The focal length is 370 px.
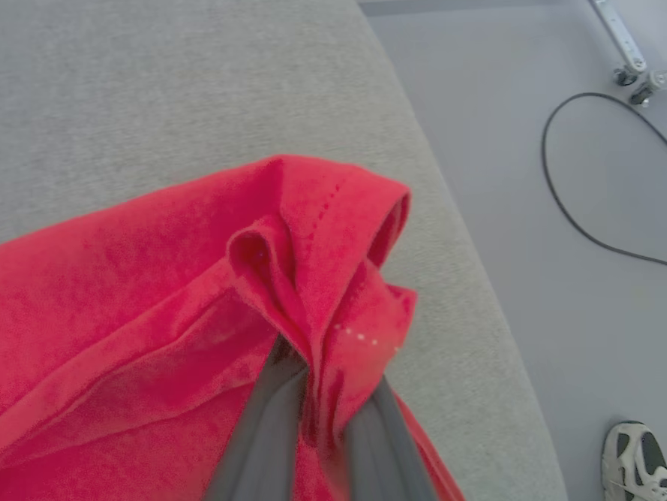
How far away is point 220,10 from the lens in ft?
0.853

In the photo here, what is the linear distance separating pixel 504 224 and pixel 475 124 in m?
0.190

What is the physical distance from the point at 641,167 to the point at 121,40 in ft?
2.931

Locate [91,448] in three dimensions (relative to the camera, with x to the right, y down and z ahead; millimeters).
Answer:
(-96, 78, 141)

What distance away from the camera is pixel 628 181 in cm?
71.1

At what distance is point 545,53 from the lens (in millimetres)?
745

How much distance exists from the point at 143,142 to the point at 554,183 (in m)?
0.682

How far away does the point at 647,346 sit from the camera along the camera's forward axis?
0.623 meters

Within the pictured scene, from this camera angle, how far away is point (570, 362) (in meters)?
0.591

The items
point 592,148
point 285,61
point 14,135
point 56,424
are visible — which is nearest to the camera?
point 56,424

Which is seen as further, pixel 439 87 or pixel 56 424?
pixel 439 87

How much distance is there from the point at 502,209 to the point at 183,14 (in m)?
0.550

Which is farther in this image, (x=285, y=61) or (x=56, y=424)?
(x=285, y=61)

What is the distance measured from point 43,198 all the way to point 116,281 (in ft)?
0.265

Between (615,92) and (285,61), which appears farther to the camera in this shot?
(615,92)

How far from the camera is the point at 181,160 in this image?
0.206 meters

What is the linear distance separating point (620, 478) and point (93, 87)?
2.535ft

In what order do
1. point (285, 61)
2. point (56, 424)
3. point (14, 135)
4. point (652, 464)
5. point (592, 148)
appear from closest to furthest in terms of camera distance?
point (56, 424), point (14, 135), point (285, 61), point (652, 464), point (592, 148)

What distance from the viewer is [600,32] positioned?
0.795 meters

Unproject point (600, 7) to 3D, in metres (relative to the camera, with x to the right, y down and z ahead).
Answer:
(0.585, -0.530, 0.792)

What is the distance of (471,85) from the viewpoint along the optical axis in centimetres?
68.3

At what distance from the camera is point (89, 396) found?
13.4 centimetres

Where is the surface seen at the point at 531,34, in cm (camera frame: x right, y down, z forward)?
(40.6, -44.1, 75.0)
